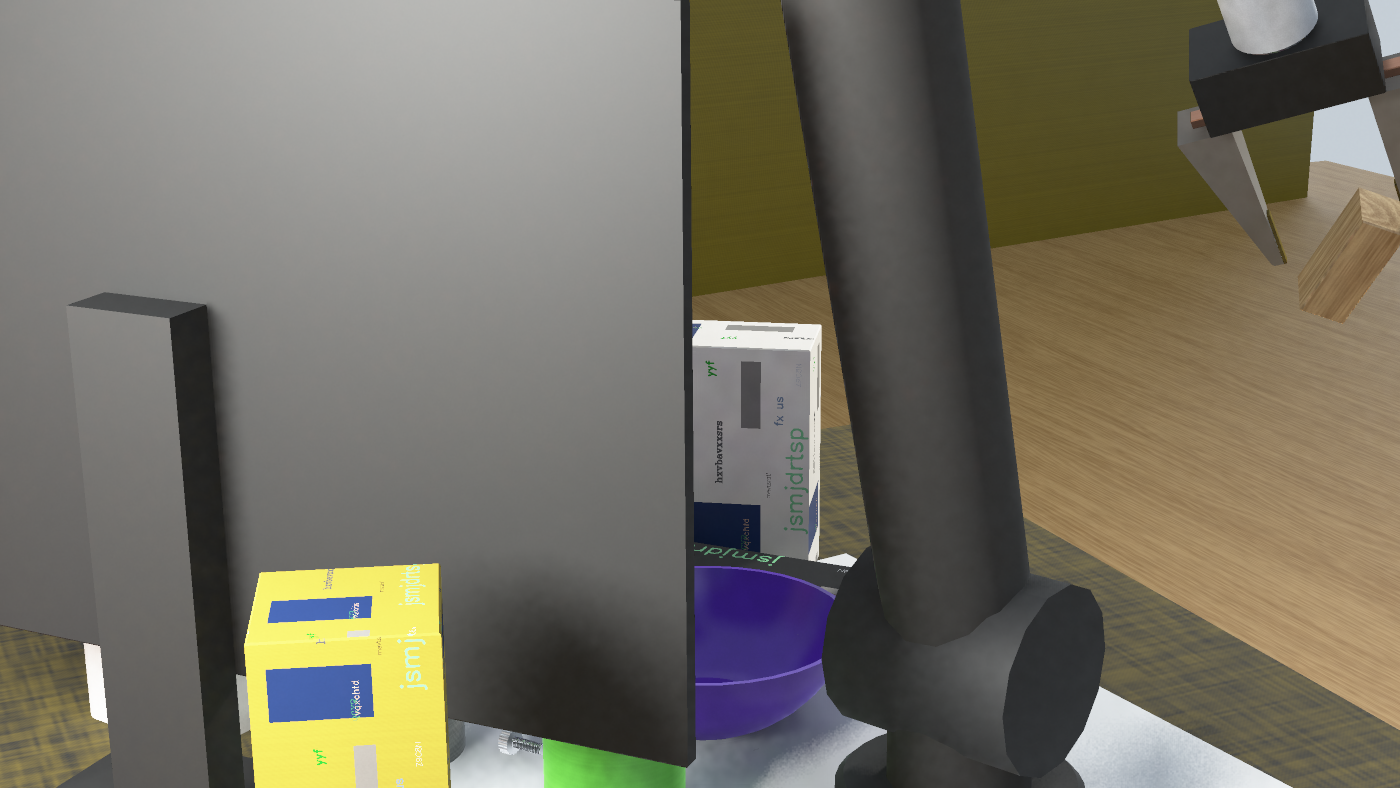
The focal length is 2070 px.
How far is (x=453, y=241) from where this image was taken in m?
0.829

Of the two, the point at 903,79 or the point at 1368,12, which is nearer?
the point at 903,79

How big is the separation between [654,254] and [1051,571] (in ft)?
2.028

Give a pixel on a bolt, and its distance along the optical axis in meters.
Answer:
(517, 743), 1.088 meters

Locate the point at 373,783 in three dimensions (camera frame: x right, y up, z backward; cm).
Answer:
(-12.0, -14.3, -76.1)

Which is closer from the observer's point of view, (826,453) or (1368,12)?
(1368,12)

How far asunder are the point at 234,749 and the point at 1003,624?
0.353 m

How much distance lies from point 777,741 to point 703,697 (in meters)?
0.072

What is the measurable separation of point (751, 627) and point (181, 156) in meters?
0.466

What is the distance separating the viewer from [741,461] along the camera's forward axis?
1.288m

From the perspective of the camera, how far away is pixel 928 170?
82.0 cm

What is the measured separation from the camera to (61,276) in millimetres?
920

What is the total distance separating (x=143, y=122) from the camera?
0.878 metres

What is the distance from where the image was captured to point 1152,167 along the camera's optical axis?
19.926 feet

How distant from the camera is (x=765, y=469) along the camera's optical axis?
1287mm

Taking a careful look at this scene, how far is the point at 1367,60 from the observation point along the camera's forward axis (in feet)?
3.694

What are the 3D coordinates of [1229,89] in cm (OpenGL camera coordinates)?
(29.5, 17.0, -115.3)

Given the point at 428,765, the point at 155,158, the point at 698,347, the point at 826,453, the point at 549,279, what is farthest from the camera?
the point at 826,453
